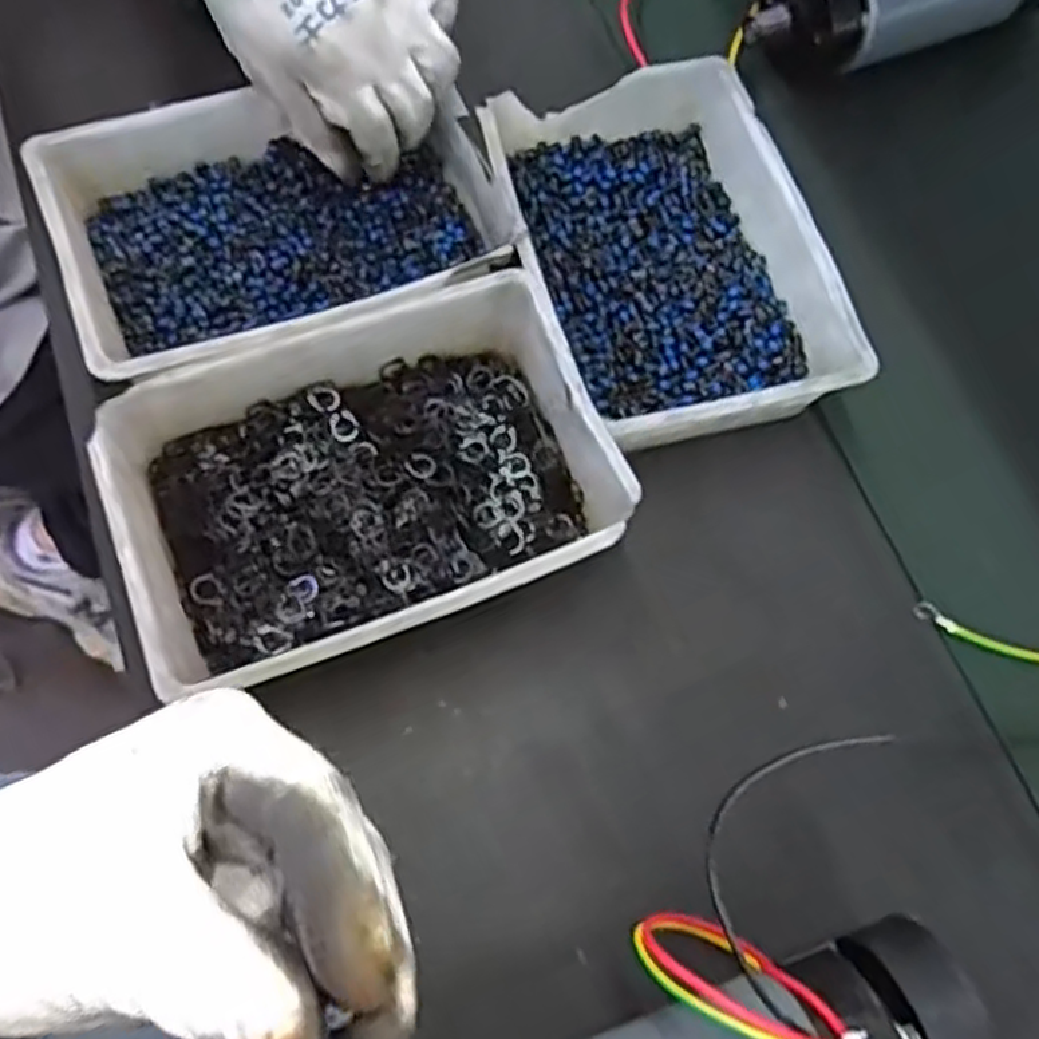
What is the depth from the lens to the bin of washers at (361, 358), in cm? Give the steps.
Edges: (117, 555), (598, 412)
Actual span parallel to the image plane ≈ 21.7 cm
Span in the image = √((598 - 117)² + (555 - 412)²) = 502 px
Focal length ≈ 970 px
Depth = focal length × actual span / span in the image = 970 × 21.7 / 502 = 41.9 cm
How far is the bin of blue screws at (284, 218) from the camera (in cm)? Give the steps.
Edges: (58, 265), (498, 138)
Actual span parallel to the image plane ≈ 22.0 cm
Span in the image = √((498 - 58)² + (265 - 138)²) = 458 px
Depth = focal length × actual span / span in the image = 970 × 22.0 / 458 = 46.6 cm
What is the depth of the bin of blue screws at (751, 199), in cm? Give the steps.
Edges: (621, 79), (769, 422)
Actual span parallel to the image plane ≈ 18.7 cm
Span in the image = √((769 - 621)² + (422 - 79)²) = 374 px
Depth = focal length × actual span / span in the image = 970 × 18.7 / 374 = 48.5 cm
